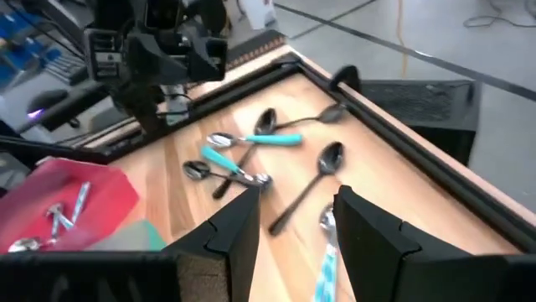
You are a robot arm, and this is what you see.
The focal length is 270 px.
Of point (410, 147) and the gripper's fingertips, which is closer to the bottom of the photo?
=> the gripper's fingertips
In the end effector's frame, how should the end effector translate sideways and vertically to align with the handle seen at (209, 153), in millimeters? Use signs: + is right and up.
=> (-129, -128)
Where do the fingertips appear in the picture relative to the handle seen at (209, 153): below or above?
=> below
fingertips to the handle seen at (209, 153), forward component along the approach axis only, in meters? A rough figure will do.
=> 0.38
